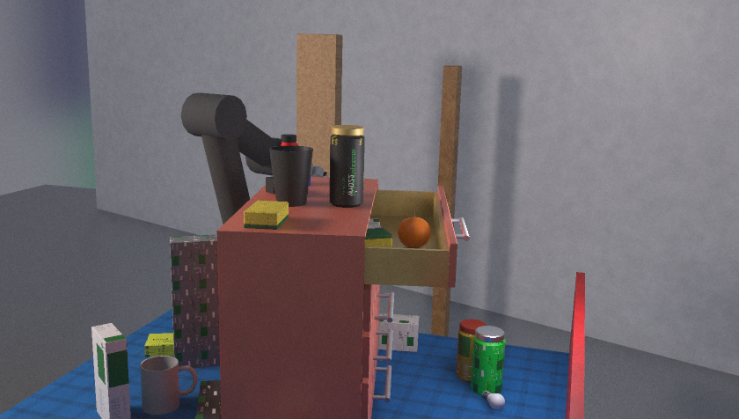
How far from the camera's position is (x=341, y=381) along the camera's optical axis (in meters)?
1.20

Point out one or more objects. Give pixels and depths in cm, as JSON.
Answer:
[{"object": "cup", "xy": [291, 173], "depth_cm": 132.0}, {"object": "jar", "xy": [347, 165], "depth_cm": 132.1}, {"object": "box", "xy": [111, 372], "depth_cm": 132.6}]

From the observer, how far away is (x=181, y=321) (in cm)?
158.8

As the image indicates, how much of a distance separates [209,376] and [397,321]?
45.4cm

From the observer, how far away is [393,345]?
1.74 m

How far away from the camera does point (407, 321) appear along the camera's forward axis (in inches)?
68.28

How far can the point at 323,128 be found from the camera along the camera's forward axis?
2926 mm

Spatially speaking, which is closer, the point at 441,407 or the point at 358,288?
the point at 358,288

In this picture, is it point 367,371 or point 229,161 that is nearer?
point 367,371

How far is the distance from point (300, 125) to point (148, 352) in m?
1.47

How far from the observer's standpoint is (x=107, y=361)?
1318 mm

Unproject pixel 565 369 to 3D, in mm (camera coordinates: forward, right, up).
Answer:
(1663, 452, -369)

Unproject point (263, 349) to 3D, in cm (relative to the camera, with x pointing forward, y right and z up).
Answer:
(119.3, -17.6, -23.1)

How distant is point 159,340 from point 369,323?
2.371ft

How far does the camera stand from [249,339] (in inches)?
46.89

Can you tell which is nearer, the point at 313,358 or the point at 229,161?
the point at 313,358

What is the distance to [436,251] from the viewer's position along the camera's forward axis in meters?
1.15

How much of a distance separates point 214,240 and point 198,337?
0.23 m
